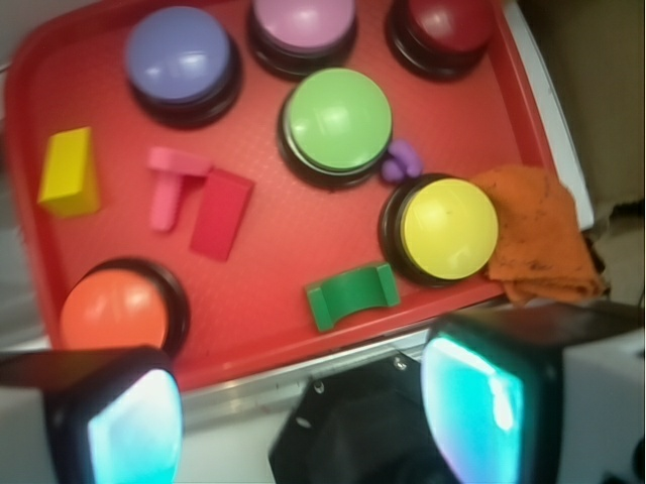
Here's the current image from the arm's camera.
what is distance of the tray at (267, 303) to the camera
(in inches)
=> 9.7 in
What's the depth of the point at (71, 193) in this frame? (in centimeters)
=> 22.0 cm
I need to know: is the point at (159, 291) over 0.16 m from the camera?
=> yes
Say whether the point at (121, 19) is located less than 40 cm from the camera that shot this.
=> yes
